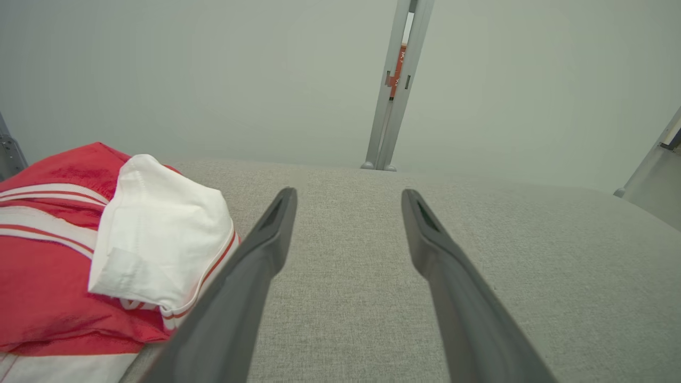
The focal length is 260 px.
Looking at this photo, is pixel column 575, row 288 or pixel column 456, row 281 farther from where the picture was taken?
pixel column 575, row 288
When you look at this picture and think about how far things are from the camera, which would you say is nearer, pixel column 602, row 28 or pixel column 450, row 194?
pixel column 450, row 194
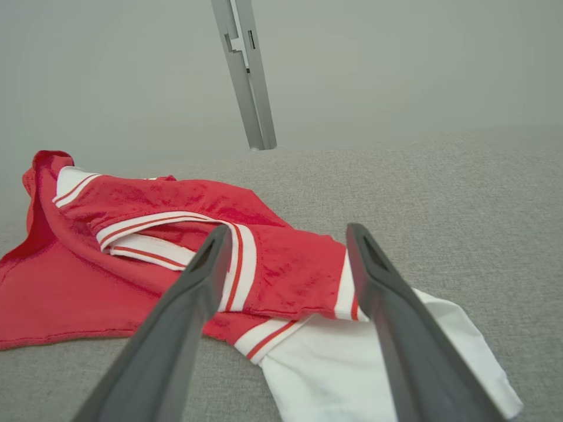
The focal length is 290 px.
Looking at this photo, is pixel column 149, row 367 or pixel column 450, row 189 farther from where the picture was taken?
pixel column 450, row 189
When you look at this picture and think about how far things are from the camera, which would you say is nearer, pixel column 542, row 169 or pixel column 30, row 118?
pixel column 542, row 169
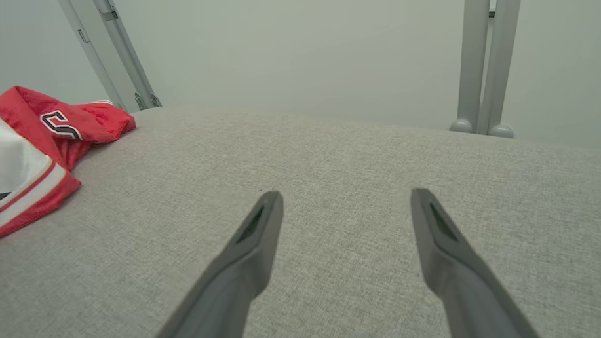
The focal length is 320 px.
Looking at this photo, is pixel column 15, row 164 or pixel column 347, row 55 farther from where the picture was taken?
pixel column 347, row 55
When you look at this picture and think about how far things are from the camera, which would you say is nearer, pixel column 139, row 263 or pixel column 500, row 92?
pixel column 139, row 263
